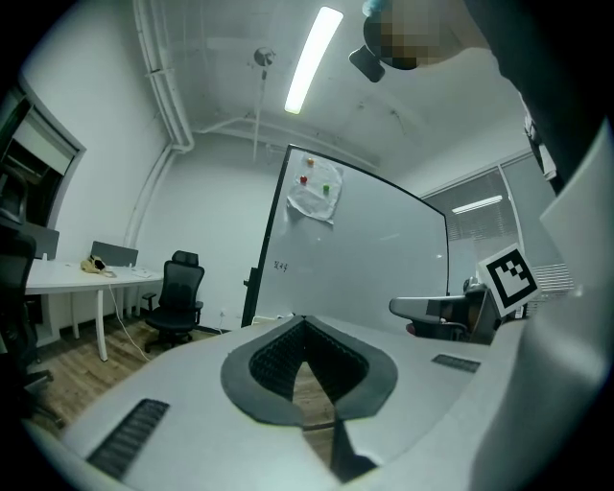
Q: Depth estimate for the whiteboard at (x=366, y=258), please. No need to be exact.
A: Roughly 60 centimeters from the viewpoint.
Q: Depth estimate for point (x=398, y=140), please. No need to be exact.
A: Roughly 206 centimeters from the viewpoint.
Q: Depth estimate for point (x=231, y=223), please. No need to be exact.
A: Roughly 206 centimeters from the viewpoint.
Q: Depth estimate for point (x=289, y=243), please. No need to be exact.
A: Roughly 52 centimeters from the viewpoint.
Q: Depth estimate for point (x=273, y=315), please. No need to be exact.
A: Roughly 47 centimeters from the viewpoint.
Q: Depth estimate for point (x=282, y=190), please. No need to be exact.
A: Roughly 55 centimeters from the viewpoint.
